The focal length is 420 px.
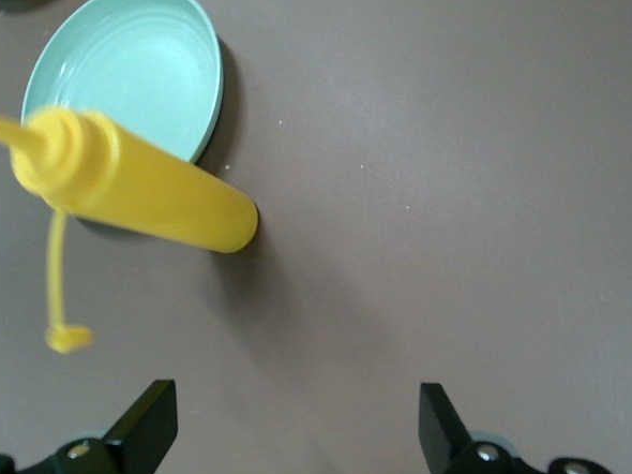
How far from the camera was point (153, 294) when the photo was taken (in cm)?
32.6

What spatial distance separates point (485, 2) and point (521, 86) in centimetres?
6.7

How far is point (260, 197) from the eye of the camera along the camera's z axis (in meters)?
0.308

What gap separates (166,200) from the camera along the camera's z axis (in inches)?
8.36

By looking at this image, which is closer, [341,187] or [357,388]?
[357,388]

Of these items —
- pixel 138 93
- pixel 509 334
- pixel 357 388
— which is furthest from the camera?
pixel 138 93

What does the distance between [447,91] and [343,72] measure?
0.077m

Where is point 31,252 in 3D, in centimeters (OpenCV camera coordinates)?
(-25.5, 1.4, 37.7)

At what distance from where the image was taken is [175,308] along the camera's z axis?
0.317 metres

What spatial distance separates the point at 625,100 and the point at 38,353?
47.1cm

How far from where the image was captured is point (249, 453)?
278 mm

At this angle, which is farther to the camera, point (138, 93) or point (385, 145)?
point (138, 93)

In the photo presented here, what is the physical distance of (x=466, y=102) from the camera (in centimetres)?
27.0

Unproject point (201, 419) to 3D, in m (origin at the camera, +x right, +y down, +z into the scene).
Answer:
(-0.081, 0.130, 0.294)

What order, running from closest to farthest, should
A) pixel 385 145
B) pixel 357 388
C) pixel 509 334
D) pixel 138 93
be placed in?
pixel 509 334 < pixel 357 388 < pixel 385 145 < pixel 138 93

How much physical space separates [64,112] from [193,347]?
187mm

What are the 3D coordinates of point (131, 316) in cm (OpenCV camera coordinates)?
(-14.6, 6.3, 33.0)

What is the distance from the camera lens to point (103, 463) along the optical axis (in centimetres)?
10.2

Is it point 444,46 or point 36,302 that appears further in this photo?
point 36,302

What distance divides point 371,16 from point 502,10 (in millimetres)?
90

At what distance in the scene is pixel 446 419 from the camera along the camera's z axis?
119 millimetres

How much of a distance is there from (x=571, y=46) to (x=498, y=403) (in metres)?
0.224

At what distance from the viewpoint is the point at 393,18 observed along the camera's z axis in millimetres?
297
